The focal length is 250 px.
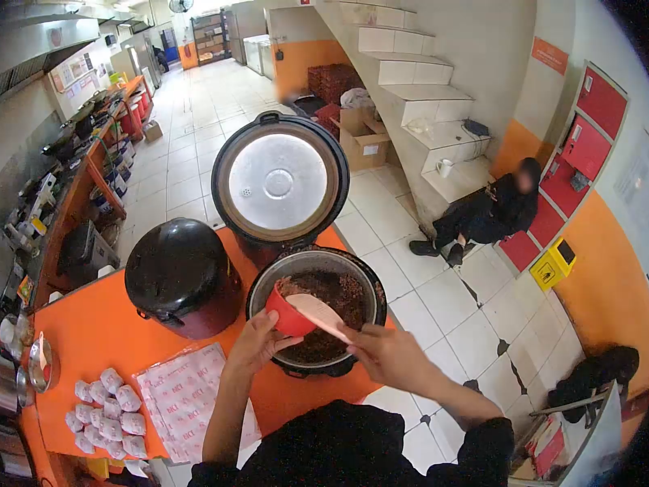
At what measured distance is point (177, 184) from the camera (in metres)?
2.248

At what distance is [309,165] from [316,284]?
0.263m

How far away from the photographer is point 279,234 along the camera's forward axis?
51.3 cm

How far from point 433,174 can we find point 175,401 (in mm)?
1917

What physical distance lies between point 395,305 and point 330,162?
128.1cm

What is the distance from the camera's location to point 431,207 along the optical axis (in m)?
1.711

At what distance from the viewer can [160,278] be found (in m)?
0.450

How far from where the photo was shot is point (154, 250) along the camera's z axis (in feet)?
1.555

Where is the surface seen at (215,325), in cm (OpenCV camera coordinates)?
(-25.6, 19.7, 52.9)

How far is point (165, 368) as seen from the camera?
512 millimetres

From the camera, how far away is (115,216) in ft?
5.624

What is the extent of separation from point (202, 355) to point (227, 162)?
0.494m

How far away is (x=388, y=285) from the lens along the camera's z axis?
159.0 centimetres

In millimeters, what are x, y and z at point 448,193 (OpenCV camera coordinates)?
(916, -364, 1652)

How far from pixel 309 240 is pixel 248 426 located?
0.466 meters

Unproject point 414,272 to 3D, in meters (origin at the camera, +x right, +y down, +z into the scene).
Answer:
(0.621, 0.197, 1.638)

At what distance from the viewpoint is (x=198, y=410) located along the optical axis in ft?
1.531
